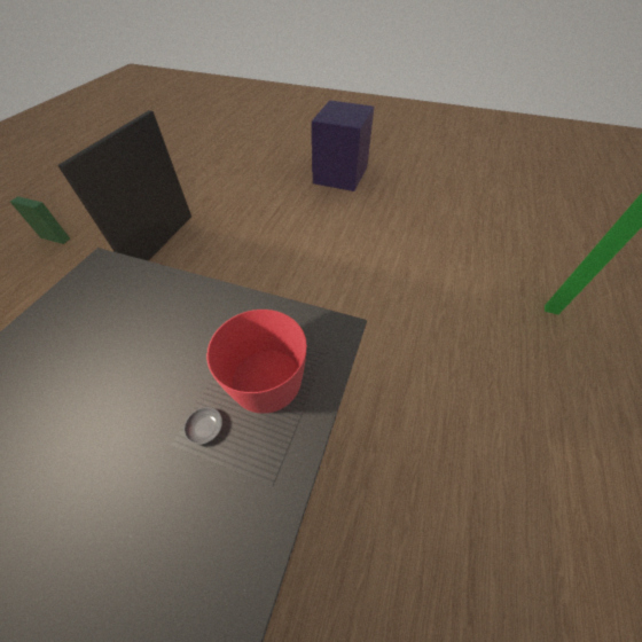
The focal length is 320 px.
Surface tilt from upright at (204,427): 90°
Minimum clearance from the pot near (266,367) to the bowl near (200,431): 5.4 cm
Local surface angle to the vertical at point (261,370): 90°
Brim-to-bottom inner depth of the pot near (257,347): 18.2 cm
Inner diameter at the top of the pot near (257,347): 25.3 cm
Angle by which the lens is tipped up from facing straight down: 37°
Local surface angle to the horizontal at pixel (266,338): 82°
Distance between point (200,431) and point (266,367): 26.0 cm
